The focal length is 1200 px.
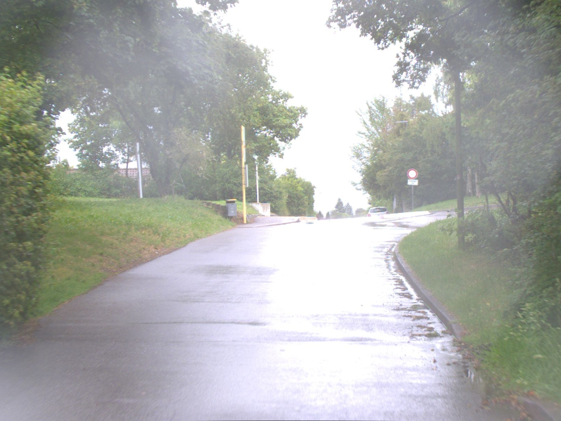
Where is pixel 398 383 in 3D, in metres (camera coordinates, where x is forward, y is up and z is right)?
(9.35, -1.34, 0.92)

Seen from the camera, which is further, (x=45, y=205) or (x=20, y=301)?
(x=45, y=205)

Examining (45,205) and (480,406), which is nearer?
(480,406)

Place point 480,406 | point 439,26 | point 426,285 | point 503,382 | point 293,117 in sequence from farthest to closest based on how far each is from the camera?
point 293,117 → point 439,26 → point 426,285 → point 503,382 → point 480,406

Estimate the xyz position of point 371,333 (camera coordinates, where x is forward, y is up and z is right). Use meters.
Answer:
(12.53, -1.27, 0.95)

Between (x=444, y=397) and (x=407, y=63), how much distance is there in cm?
1152

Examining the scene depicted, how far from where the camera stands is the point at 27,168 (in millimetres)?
12126

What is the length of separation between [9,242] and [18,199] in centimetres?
40

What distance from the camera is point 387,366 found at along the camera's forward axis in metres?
10.1

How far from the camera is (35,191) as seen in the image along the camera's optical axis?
1103cm

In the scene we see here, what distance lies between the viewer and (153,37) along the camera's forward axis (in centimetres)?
2380

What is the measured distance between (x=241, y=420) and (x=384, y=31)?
12018mm

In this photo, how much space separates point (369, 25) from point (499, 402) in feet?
33.6

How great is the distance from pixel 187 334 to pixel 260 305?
2871 millimetres

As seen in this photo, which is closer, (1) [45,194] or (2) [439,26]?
(1) [45,194]

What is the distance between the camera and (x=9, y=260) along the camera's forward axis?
10.9 metres

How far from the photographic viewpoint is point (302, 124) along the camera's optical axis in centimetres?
6235

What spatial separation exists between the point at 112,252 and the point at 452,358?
13.5m

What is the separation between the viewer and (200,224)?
33595mm

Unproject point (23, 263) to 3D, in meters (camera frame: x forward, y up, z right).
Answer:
(11.60, -0.51, -2.48)

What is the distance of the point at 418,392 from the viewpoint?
29.2 ft

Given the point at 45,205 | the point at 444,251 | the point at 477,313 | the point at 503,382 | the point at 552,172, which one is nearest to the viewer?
the point at 503,382

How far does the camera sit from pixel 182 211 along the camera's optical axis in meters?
35.3
